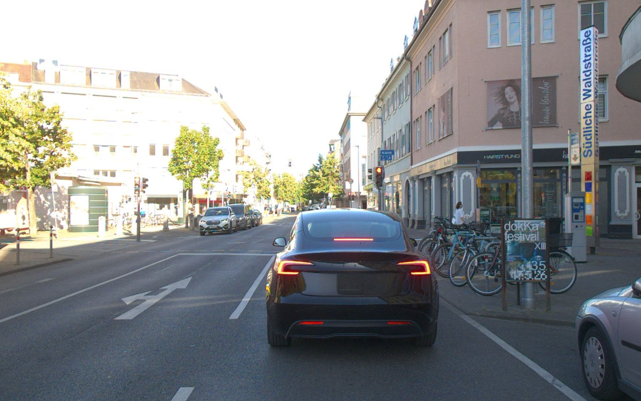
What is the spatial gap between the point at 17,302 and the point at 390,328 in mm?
7388

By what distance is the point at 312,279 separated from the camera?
18.8 ft

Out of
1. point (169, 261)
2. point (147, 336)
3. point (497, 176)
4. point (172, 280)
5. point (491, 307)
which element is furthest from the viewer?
point (497, 176)

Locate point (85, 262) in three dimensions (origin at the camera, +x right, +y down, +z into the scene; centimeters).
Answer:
(-715, 178, 1822)

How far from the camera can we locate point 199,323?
25.6 feet

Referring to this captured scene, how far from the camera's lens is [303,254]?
5.74 metres

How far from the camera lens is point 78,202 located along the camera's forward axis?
36297mm

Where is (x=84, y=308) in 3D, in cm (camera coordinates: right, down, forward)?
(-360, 157, 913)

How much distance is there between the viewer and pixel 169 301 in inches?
373

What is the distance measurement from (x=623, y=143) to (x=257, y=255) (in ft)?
54.9

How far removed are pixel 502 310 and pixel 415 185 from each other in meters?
31.0

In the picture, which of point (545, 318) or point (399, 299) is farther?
point (545, 318)

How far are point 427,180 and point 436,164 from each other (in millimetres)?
3339

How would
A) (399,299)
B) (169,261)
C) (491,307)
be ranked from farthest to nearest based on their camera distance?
(169,261) > (491,307) > (399,299)

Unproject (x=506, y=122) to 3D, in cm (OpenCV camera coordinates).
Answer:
(839, -336, 2662)

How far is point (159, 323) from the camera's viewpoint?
7732 mm

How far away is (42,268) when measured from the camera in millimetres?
16704

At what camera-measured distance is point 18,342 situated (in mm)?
6792

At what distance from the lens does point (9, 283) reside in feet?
43.7

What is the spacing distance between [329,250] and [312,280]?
330 millimetres

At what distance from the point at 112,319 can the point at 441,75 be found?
2591cm

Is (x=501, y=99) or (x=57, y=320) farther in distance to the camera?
(x=501, y=99)

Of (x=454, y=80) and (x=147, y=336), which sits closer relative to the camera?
(x=147, y=336)
